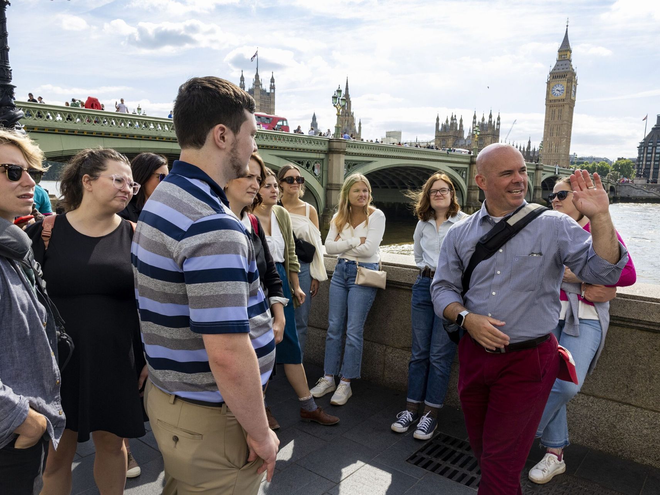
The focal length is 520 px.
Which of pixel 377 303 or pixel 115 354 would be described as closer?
pixel 115 354

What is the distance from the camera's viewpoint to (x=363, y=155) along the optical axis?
1095 inches

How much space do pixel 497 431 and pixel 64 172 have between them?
7.85ft

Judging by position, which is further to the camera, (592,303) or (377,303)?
(377,303)

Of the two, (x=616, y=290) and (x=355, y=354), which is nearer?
(x=616, y=290)

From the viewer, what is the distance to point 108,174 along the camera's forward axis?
242 cm

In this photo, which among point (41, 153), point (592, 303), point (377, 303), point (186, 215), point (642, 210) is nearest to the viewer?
point (186, 215)

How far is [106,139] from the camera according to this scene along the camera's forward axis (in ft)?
51.9

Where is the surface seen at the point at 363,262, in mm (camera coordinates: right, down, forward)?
(257, 113, 4037)

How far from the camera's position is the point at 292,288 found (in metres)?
3.72

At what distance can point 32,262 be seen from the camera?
1.78 m

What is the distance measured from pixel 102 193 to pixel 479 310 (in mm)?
1808

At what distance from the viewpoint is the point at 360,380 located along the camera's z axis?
4.43 meters

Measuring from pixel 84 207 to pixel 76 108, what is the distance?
14.0 m

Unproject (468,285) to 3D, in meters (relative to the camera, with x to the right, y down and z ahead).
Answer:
(0.65, 0.18, 2.46)

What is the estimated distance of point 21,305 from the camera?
5.43 ft

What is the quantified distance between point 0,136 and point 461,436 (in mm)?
3087

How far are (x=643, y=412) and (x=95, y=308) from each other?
3118 millimetres

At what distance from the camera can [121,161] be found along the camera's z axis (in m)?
2.51

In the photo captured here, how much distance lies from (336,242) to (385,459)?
1.61 metres

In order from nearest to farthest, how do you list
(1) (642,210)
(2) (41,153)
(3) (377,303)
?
(2) (41,153), (3) (377,303), (1) (642,210)

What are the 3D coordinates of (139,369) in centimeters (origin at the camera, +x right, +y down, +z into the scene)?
(-91, 59, 248)

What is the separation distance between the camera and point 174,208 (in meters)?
1.43
